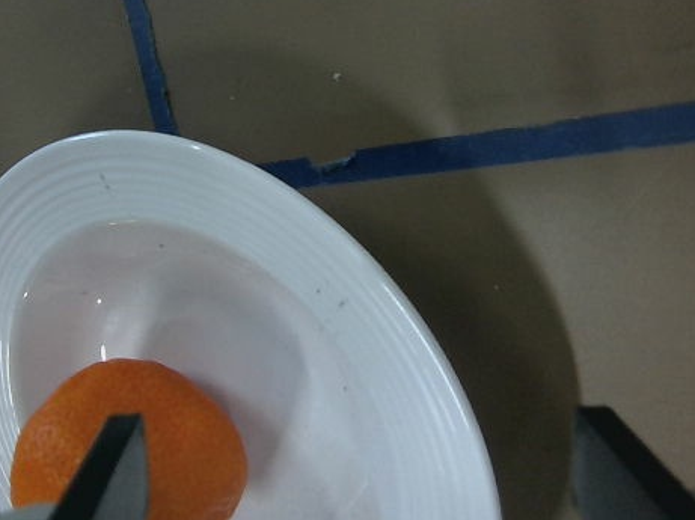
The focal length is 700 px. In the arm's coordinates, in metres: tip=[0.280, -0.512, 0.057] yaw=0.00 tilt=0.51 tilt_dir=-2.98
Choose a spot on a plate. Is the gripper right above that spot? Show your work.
Plate: at (315, 261)
Spot straight below the gripper: (403, 367)
Gap right in the picture: about -0.024 m
Gap up in the picture: about 0.027 m
Picture right, in the arm's axes = (cos(yaw), sin(yaw)) = (cos(0.00), sin(0.00)) = (1.000, 0.000)
Picture up, in the arm's axes = (-sin(yaw), cos(yaw)) = (0.000, 1.000)
Move = gap right * picture right + gap up * picture up = -0.024 * (1.000, 0.000) + 0.027 * (0.000, 1.000) = (-0.024, 0.027) m
Goal = tip + move = (0.280, -0.512) + (-0.024, 0.027) = (0.256, -0.485) m
Length of the move = sqrt((-0.024)^2 + 0.027^2) = 0.036 m
Lined up (within 0.02 m)? 0.036 >= 0.02, so no
